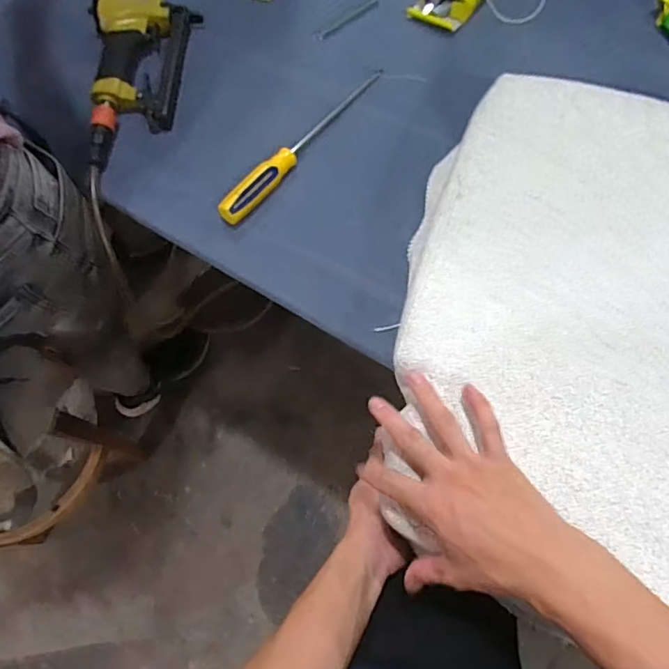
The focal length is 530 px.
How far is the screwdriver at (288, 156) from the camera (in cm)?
63.3
